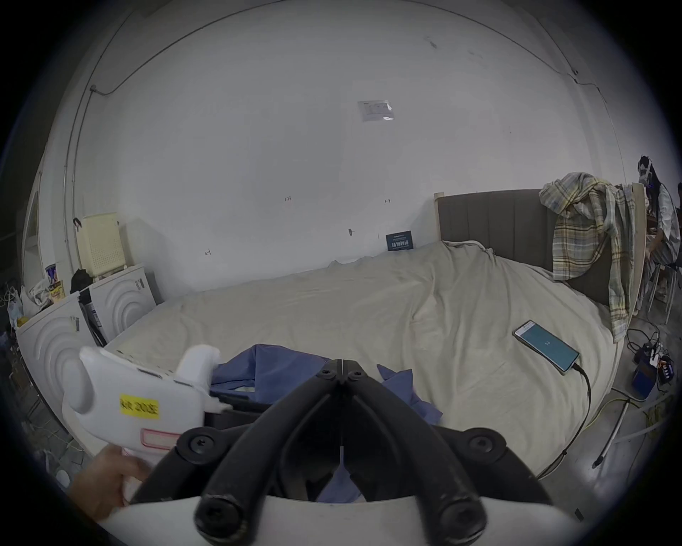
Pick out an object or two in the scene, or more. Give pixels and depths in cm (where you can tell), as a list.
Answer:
- grey padded headboard (495,218): 65.7 cm
- phone (546,346)
- plaid cloth (583,229)

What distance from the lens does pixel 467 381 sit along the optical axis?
10.53 inches

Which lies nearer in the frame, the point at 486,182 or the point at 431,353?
the point at 431,353

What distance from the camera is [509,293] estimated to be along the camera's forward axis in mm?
441

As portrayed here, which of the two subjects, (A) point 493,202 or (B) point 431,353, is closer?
(B) point 431,353

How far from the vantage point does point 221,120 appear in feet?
3.148

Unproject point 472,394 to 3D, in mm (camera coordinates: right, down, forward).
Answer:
(213, 195, 241)

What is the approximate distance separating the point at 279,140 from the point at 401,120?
2.660 ft

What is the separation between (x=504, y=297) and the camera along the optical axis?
0.437m

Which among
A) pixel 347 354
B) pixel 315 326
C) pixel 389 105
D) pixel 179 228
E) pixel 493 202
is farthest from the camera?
pixel 179 228

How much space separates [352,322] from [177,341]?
24.88 inches

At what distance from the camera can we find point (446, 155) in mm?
1137

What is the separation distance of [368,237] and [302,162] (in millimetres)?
627

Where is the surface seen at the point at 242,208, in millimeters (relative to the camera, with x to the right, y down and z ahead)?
(-630, -412, 1147)

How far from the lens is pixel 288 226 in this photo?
1.203m

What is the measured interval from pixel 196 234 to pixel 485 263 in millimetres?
1655

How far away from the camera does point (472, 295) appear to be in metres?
0.497

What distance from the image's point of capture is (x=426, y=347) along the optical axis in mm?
382
